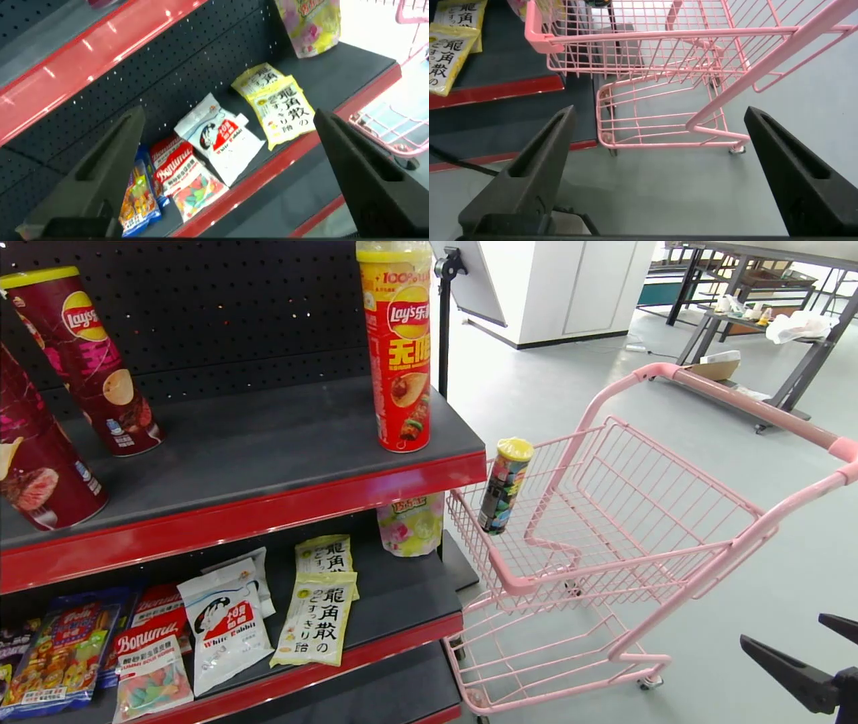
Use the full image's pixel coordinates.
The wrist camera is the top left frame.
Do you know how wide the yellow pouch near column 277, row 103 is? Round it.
about 5 inches
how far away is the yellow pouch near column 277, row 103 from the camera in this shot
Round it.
about 22 inches
